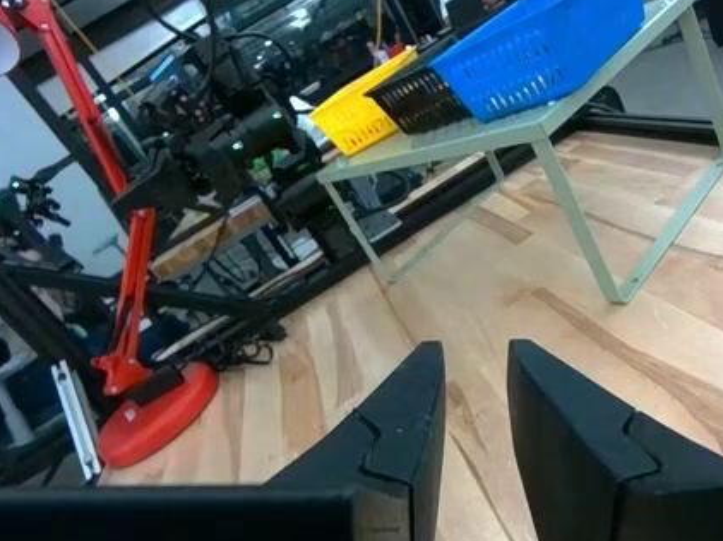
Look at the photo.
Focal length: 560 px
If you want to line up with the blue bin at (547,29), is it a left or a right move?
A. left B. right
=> B. right
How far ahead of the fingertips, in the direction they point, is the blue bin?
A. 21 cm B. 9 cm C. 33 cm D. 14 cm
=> C. 33 cm
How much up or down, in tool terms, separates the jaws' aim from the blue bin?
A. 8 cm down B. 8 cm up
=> B. 8 cm up
